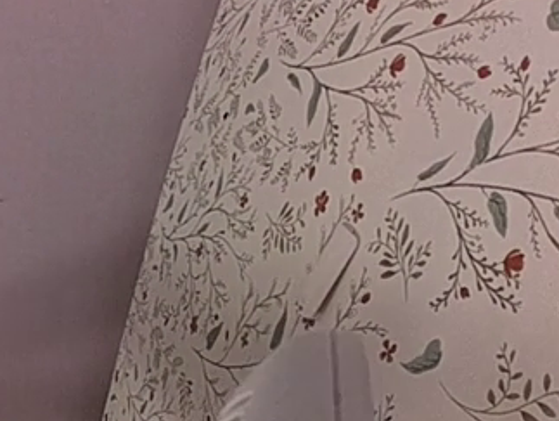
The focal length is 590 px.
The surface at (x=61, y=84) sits 731mm from the camera.
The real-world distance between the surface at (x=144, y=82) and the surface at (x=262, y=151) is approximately 344mm.
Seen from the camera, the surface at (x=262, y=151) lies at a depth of 505mm.
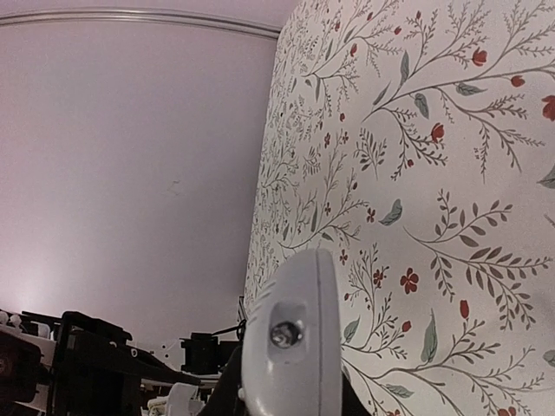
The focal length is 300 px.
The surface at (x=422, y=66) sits 170mm from the camera.
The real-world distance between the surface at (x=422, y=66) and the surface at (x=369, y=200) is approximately 111mm.
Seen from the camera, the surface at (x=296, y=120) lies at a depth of 447mm.
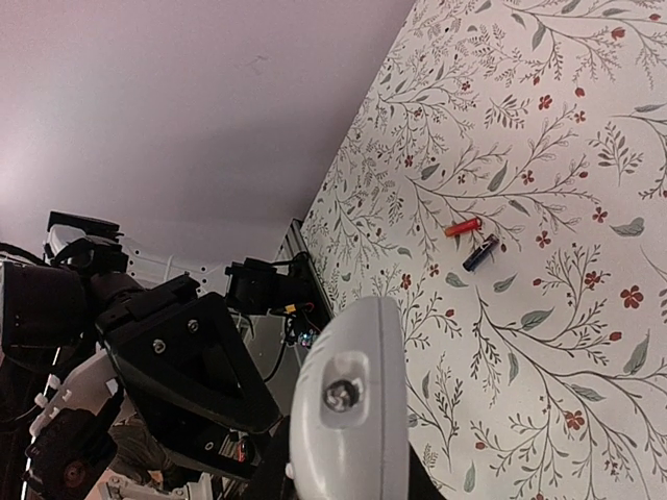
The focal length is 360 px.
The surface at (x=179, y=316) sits 161mm from the camera.
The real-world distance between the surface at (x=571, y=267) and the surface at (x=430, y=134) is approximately 259mm.
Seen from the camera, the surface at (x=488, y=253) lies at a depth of 312mm.
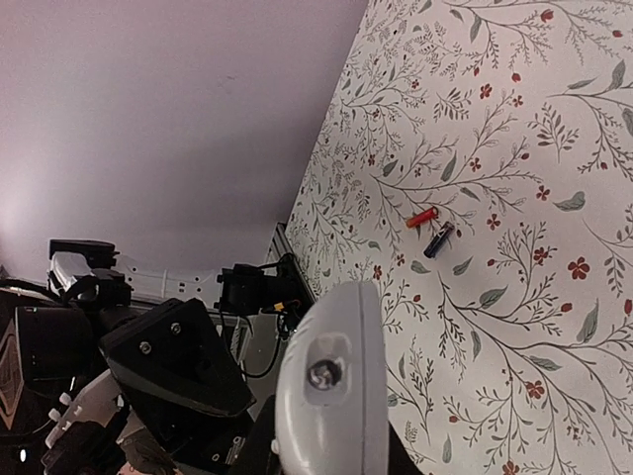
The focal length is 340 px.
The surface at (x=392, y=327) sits 375mm from the camera.
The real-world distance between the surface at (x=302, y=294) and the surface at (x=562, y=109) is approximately 501mm.
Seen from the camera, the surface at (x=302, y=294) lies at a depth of 607mm.
